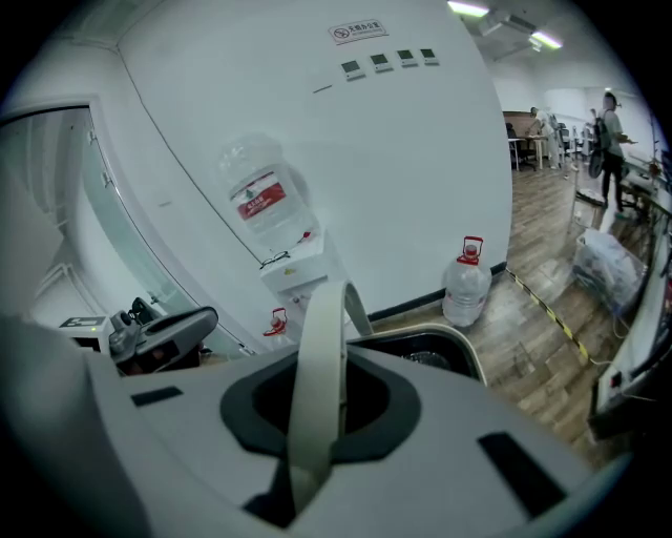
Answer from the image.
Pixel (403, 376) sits 6.0 cm from the camera.
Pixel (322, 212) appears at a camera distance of 71.7 cm.
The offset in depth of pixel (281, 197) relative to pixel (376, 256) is -35.0 cm.
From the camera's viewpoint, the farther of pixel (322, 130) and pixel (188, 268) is pixel (188, 268).
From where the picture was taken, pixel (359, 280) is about 93.8 cm away.
